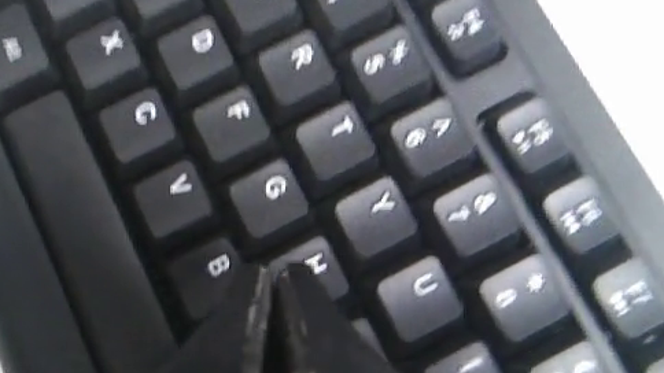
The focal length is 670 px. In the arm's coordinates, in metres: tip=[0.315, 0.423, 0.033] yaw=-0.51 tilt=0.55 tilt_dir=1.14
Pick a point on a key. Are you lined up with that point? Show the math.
Key: pixel (6, 50)
Going straight down, the gripper lands at: (272, 339)
Error right in the picture ≈ -0.064 m
Error up in the picture ≈ 0.065 m
Picture right, in the arm's axes = (cos(yaw), sin(yaw)) = (cos(-0.51), sin(-0.51)) = (0.873, -0.488)
Picture up, in the arm's axes = (-sin(yaw), cos(yaw)) = (0.488, 0.873)
Move = error right · picture right + error up · picture up = -0.064 · (0.873, -0.488) + 0.065 · (0.488, 0.873) = (-0.024, 0.088) m
Target = tip + move = (0.315, 0.423) + (-0.024, 0.088) = (0.291, 0.511) m
Length of the move = √((-0.024)² + 0.088²) = 0.091 m
Lined up (within 0.02 m)? 0.091 ≥ 0.02, so no
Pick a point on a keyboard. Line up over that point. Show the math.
Keyboard: pixel (185, 69)
Going straight down, the gripper lands at: (272, 339)
Error right in the picture ≈ -0.021 m
Error up in the picture ≈ 0.059 m
Picture right, in the arm's axes = (cos(yaw), sin(yaw)) = (cos(-0.51), sin(-0.51)) = (0.873, -0.488)
Picture up, in the arm's axes = (-sin(yaw), cos(yaw)) = (0.488, 0.873)
Move = error right · picture right + error up · picture up = -0.021 · (0.873, -0.488) + 0.059 · (0.488, 0.873) = (0.010, 0.062) m
Target = tip + move = (0.315, 0.423) + (0.010, 0.062) = (0.325, 0.485) m
Length of the move = √(0.010² + 0.062²) = 0.063 m
Lined up already (within 0.02 m)? 0.063 ≥ 0.02, so no
